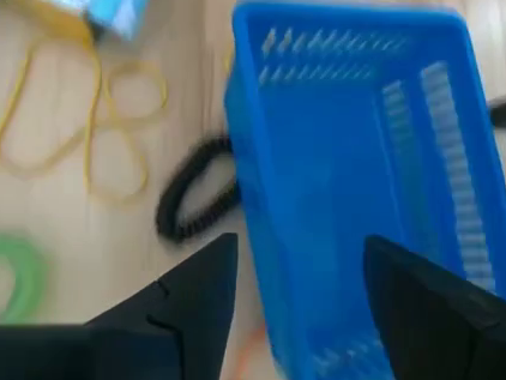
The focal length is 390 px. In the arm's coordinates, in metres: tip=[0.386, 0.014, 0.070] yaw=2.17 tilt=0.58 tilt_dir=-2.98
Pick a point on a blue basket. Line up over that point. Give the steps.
Blue basket: pixel (366, 155)
Spot straight below the gripper: (278, 246)
Offset right in the picture ≈ 0.063 m
Offset up in the picture ≈ 0.048 m
Picture right, in the arm's axes = (cos(yaw), sin(yaw)) = (cos(2.17), sin(2.17)) = (-0.564, 0.826)
Picture up, in the arm's axes = (-sin(yaw), cos(yaw)) = (-0.826, -0.564)
Move = offset right · picture right + offset up · picture up = 0.063 · (-0.564, 0.826) + 0.048 · (-0.826, -0.564) = (-0.075, 0.025) m
Target = tip + move = (0.386, 0.014) + (-0.075, 0.025) = (0.311, 0.039) m
Length of the move = √((-0.075)² + 0.025²) = 0.079 m
Lined up already (within 0.02 m)? 0.079 ≥ 0.02, so no
